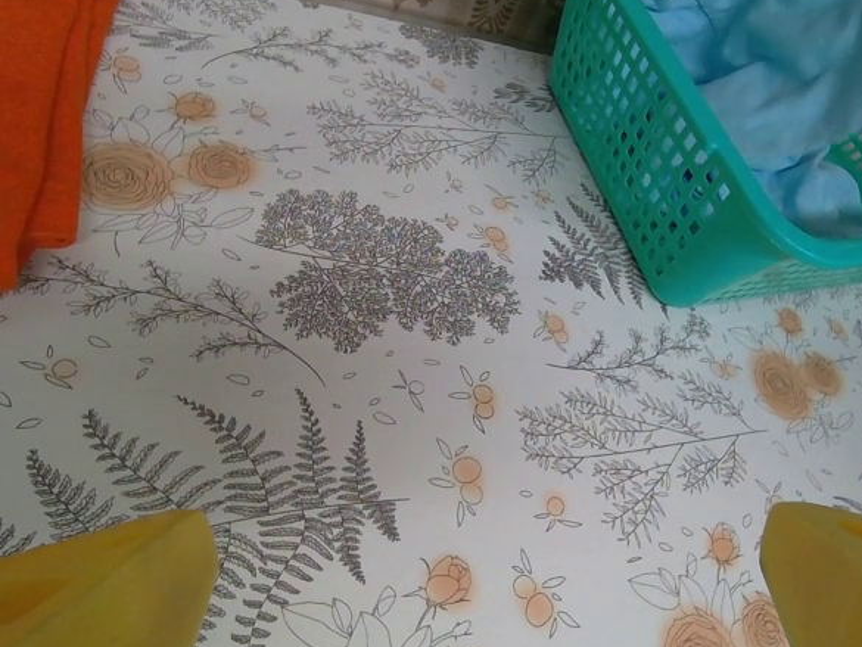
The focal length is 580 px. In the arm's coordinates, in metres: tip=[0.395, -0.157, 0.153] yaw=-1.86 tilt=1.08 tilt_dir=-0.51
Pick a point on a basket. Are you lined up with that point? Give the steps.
Basket: at (663, 189)
Spot straight below the gripper: (341, 621)
Offset right in the image ≈ 0.131 m
Offset up in the image ≈ 0.198 m
Image right, in the arm's axes = (cos(yaw), sin(yaw)) = (cos(-1.86), sin(-1.86)) = (-0.285, -0.958)
Image up, in the arm's axes = (-sin(yaw), cos(yaw)) = (0.958, -0.285)
Move = offset right × image right + offset up × image up = 0.131 × (-0.285, -0.958) + 0.198 × (0.958, -0.285) = (0.152, -0.182) m
Goal = tip + move = (0.395, -0.157) + (0.152, -0.182) = (0.547, -0.339) m
Length of the move = √(0.152² + (-0.182)²) = 0.237 m
Lined up (within 0.02 m)? 0.237 ≥ 0.02, so no
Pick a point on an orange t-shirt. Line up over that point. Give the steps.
Orange t-shirt: at (52, 100)
Spot straight below the gripper: (341, 621)
Offset right in the image ≈ -0.147 m
Offset up in the image ≈ 0.185 m
Image right, in the arm's axes = (cos(yaw), sin(yaw)) = (cos(-1.86), sin(-1.86)) = (-0.285, -0.958)
Image up, in the arm's axes = (-sin(yaw), cos(yaw)) = (0.958, -0.285)
Move = offset right × image right + offset up × image up = -0.147 × (-0.285, -0.958) + 0.185 × (0.958, -0.285) = (0.219, 0.088) m
Goal = tip + move = (0.395, -0.157) + (0.219, 0.088) = (0.614, -0.069) m
Length of the move = √(0.219² + 0.088²) = 0.236 m
Lined up before moving (within 0.02 m)? 0.236 ≥ 0.02, so no
